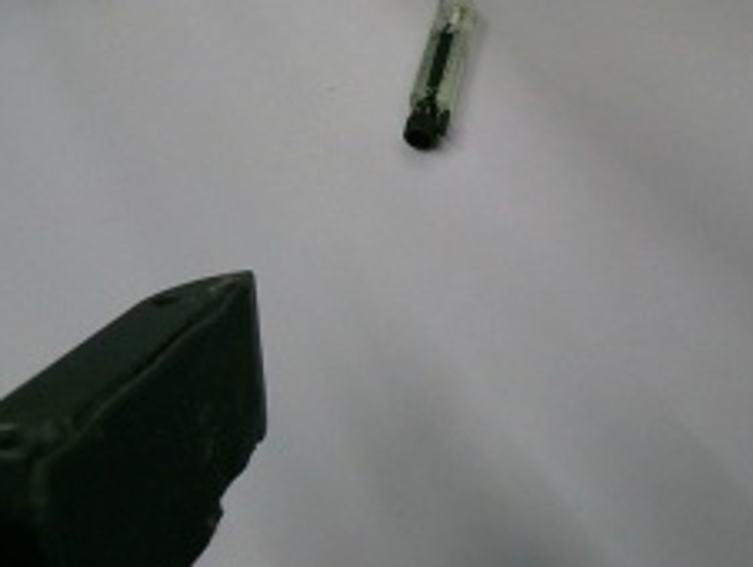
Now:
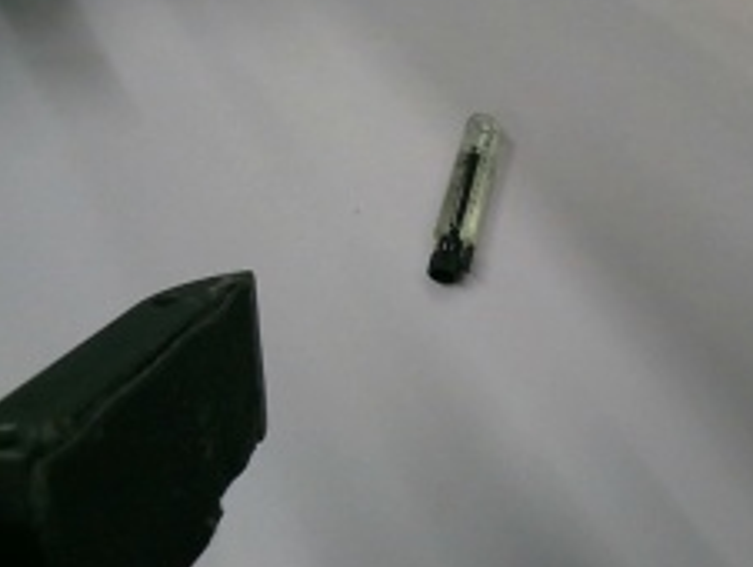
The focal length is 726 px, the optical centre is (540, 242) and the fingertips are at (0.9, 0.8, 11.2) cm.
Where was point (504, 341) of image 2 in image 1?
[481, 200]
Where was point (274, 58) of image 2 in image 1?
out of view
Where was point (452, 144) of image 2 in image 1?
[425, 22]
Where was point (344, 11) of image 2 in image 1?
out of view
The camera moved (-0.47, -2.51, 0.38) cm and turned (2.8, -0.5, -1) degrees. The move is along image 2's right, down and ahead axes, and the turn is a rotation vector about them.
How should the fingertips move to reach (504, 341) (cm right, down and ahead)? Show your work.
In image 1: (481, 200)
Lens distortion: small
Without the rotation = (481, 200) rotated by (-2.8, 0.5, 1) degrees = (488, 235)
Shift in y = 235 - 341 = -106 px
Pixels from centre = 235 - 242 = -7 px
Depth = (focal length × move down - pixels from centre × move ahead) / shift = (726 × (-2.51) - (-7) × 0.38) / (-106) = (-1822.26 - (-2.66)) / (-106) = -1819.6 / (-106) = 17.2 cm
Right of the camera = (x - centre x) × depth / focal length = (504 - 540) × 17.2 / 726 = -0.9 cm
Down from the camera = (y - centre y) × depth / focal length = (341 - 242) × 17.2 / 726 = 2.3 cm
Offset = (right, down, depth) - fingertips = (-0.9, 2.3, 17.2) - (0.9, 0.8, 11.2) = (-1.8, 1.5, 6.0) cm
Would closing now pinch that exact spot? no
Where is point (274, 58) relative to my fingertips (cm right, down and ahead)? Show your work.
In image 1: out of view, so can't triangulate
Depth ≈ 23.5 cm
Right of the camera = (x - centre x) × depth / focal length = (274 - 540) × 23.5 / 726 = -8.6 cm
Down from the camera = (y - centre y) × depth / focal length = (58 - 242) × 23.5 / 726 = -6.0 cm
Offset = (right, down, depth) - fingertips = (-8.6, -6.0, 23.5) - (0.9, 0.8, 11.2) = (-9.5, -6.8, 12.3) cm
Would closing now pinch that exact spot? no
